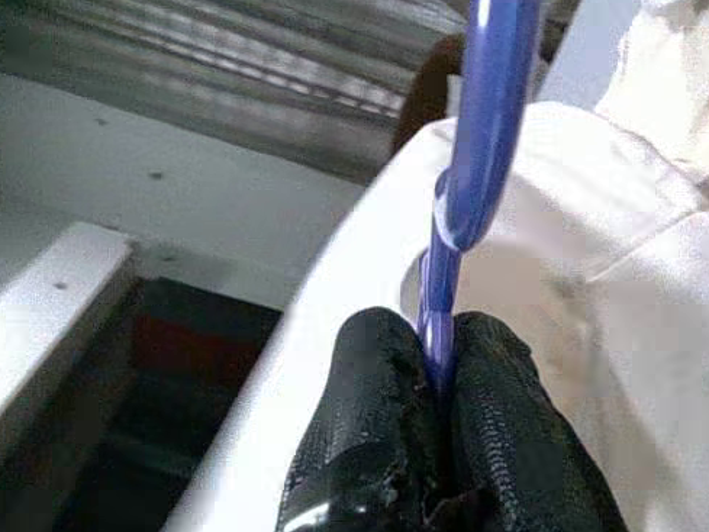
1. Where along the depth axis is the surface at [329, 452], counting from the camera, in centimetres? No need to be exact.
6 cm, roughly.
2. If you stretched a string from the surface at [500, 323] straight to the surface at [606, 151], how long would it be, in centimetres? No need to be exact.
Estimated: 14 cm.
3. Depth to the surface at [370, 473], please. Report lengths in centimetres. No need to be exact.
Maybe 6 cm.
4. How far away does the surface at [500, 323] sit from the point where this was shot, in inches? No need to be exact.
I'd estimate 3 in.
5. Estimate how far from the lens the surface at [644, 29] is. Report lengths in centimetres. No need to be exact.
Somewhere near 32 cm.
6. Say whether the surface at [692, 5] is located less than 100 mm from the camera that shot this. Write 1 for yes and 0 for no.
0
